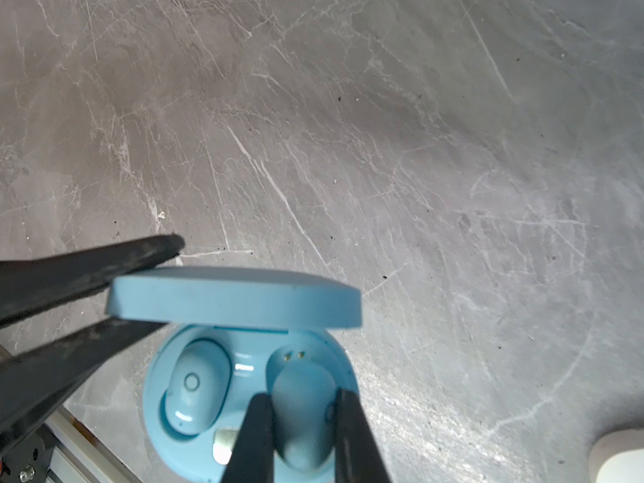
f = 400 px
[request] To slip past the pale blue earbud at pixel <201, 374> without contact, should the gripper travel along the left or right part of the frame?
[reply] right
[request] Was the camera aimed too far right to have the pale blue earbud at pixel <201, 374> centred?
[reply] yes
